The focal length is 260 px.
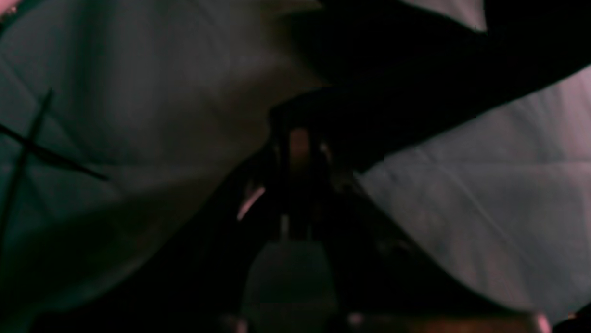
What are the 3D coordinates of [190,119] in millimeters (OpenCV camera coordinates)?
(-70, -31, 175)

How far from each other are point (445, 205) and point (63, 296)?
25.1cm

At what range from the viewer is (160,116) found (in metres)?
0.171

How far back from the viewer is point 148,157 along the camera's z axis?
163 mm

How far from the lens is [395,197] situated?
193 mm

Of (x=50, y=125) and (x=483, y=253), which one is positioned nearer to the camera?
(x=50, y=125)

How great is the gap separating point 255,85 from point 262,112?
0.021 m

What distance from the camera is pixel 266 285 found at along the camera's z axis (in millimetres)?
159

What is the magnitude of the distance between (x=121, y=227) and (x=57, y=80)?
10.3cm

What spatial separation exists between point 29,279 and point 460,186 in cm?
28.6

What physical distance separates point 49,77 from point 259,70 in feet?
0.432

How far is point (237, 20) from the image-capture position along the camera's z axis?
19.7cm

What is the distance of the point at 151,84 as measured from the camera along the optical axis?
0.574ft

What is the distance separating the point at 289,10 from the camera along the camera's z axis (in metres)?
0.200

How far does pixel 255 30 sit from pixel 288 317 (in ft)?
0.654

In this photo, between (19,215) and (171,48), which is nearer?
(19,215)

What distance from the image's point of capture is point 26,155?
0.150 m

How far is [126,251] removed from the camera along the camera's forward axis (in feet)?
0.488

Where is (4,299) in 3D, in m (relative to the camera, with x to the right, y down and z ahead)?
(-0.151, 0.069, 0.131)

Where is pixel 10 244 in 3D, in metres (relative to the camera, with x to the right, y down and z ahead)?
(-0.154, 0.042, 0.138)

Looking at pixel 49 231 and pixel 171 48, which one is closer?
pixel 49 231
